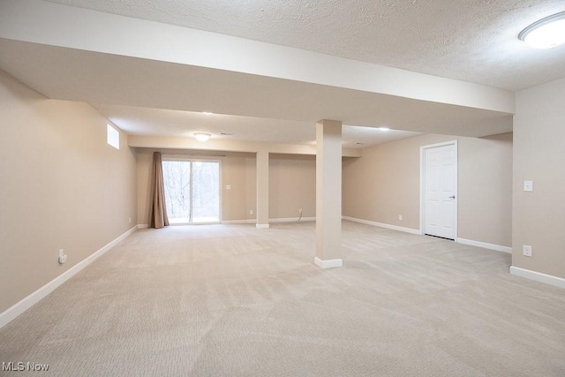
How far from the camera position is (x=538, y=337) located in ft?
6.07

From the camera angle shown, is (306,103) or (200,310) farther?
(306,103)

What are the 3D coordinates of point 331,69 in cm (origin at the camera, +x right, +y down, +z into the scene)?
(45, -109, 230)

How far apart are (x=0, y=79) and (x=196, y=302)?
2.41 metres

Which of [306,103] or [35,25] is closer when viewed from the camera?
[35,25]

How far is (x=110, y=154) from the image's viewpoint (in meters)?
4.59

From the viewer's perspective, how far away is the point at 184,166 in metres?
7.48

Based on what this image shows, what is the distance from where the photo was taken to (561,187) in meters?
2.80

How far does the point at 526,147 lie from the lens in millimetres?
3109

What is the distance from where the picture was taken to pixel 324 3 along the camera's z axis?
1.64 m

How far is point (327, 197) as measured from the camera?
11.5 ft

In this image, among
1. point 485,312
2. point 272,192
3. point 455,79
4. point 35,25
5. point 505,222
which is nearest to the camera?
point 35,25

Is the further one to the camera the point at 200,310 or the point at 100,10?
the point at 200,310

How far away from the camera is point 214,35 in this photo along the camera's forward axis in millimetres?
1968

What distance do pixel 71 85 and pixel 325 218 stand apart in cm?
307

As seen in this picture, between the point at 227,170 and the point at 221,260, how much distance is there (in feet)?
14.5

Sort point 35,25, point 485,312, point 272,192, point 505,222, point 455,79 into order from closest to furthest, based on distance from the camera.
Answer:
point 35,25 < point 485,312 < point 455,79 < point 505,222 < point 272,192

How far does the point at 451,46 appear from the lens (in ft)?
7.04

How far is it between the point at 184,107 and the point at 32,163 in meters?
1.50

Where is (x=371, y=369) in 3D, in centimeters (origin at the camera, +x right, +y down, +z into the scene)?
(54, 110, 153)

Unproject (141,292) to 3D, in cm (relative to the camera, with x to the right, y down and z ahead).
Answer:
(-147, 109, 263)

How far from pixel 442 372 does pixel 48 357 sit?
2.47 meters

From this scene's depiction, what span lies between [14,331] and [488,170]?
6.61m
